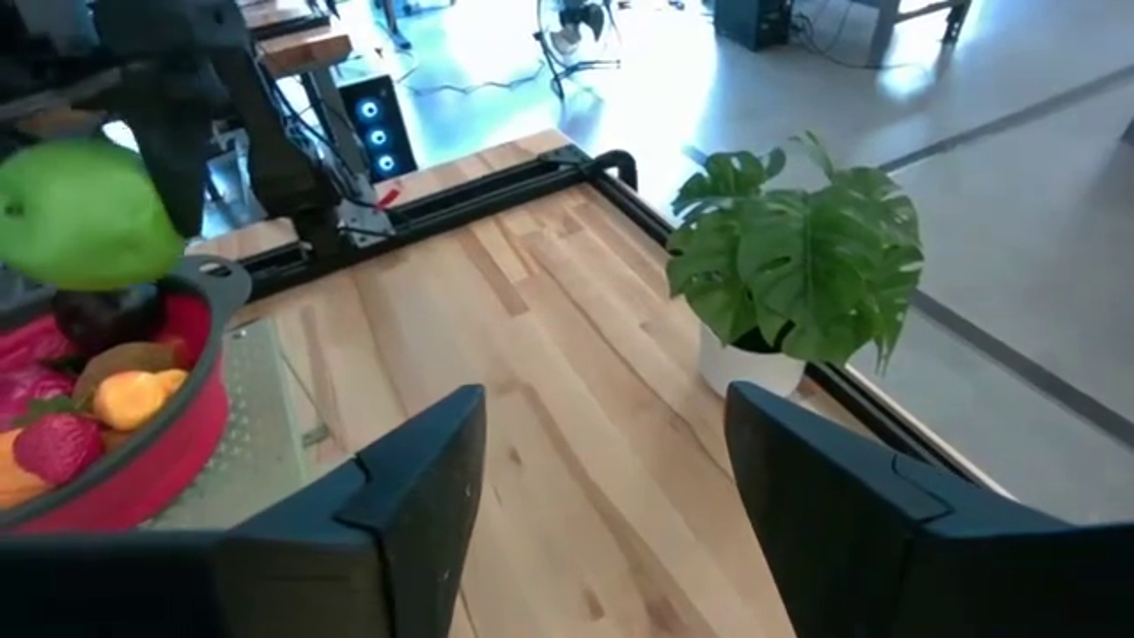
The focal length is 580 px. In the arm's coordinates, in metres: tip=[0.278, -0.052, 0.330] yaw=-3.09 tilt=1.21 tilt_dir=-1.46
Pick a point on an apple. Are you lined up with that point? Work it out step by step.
Apple: pixel (80, 213)
Where the gripper would land if lowered straight down: below the picture
Error right in the picture ≈ -0.234 m
Error up in the picture ≈ 0.152 m
Picture right, in the arm's axes = (cos(yaw), sin(yaw)) = (cos(-3.09), sin(-3.09)) = (-0.999, -0.052)
Picture up, in the arm's axes = (-sin(yaw), cos(yaw)) = (0.052, -0.999)
Move = error right · picture right + error up · picture up = -0.234 · (-0.999, -0.052) + 0.152 · (0.052, -0.999) = (0.242, -0.140) m
Goal = tip + move = (0.278, -0.052) + (0.242, -0.140) = (0.520, -0.192) m
Distance to move = √(0.242² + (-0.140)²) = 0.280 m
Lined up (within 0.02 m)? 0.280 ≥ 0.02, so no
